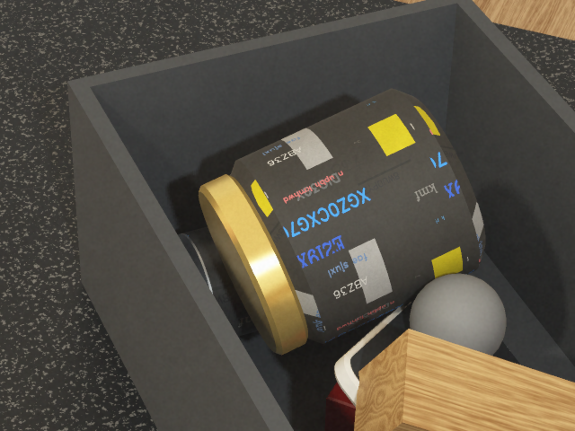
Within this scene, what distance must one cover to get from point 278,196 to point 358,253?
4.0 cm

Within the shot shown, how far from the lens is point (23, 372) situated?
846mm

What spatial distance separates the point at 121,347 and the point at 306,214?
6.03 inches

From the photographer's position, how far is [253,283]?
2.413 feet

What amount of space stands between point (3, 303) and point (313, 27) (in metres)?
0.20

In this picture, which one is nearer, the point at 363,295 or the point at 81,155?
the point at 363,295

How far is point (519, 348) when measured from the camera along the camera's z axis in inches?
33.87

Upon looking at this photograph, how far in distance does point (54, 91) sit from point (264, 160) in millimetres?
291

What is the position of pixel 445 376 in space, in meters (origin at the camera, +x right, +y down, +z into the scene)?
(0.058, 0.060, 0.676)

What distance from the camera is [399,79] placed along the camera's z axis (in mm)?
889

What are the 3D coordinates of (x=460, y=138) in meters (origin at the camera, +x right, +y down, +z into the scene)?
(0.086, -0.038, 0.908)

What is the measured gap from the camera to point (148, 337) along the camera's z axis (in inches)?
31.21

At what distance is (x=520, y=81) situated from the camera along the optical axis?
2.731ft

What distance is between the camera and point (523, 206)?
33.90 inches

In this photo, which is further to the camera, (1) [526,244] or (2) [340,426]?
(1) [526,244]

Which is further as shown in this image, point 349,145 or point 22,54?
point 22,54

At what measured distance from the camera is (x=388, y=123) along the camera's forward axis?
2.468ft
